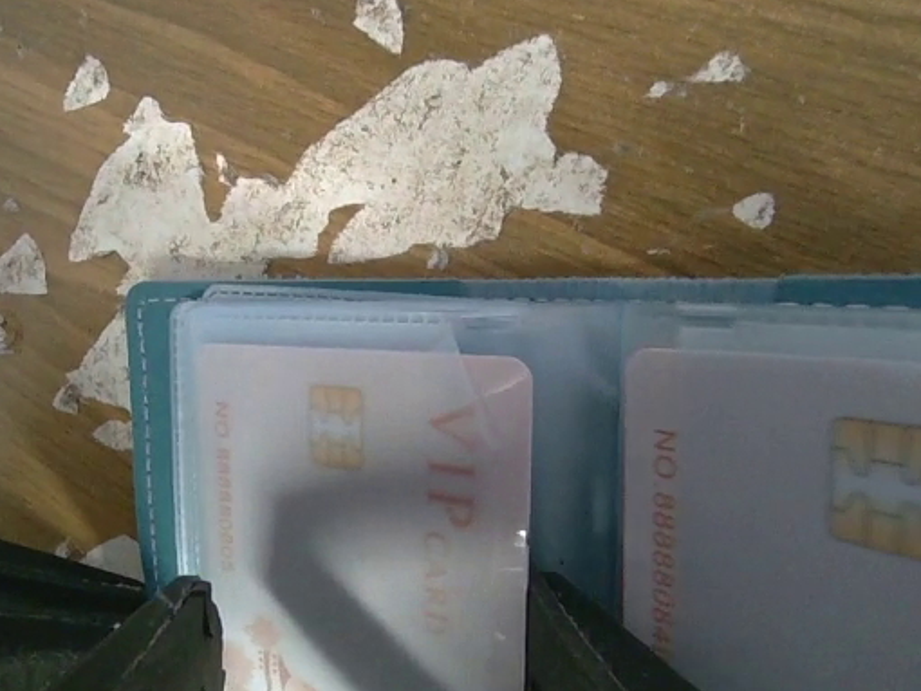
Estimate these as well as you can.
Rotate this picture by 180°. Which side is the white credit card at (781,531) on relative to the pale whitish card at (363,477), right or left?

left

If someone looked at this image through the back of the sheet, on which side of the pale whitish card at (363,477) would they see the white credit card at (781,531), left or right?

left

Assuming grippers parked at each side edge of the image and the closer one picks things up, will the left gripper pick up the blue cover at (154,298)?

yes

Which side of the frame should the arm head for if it wants to avoid the blue cover at (154,298): right or left?

right

